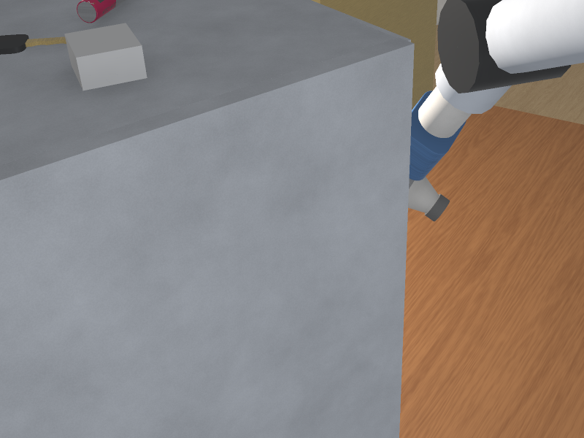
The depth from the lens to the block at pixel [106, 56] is 39.7 centimeters.
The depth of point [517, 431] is 102.6 centimeters.
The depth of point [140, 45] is 40.1 centimeters.
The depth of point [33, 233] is 34.7 centimeters.
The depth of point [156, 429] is 44.7 centimeters.
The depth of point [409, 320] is 122.1 centimeters.
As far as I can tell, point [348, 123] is 42.9 centimeters from the camera.
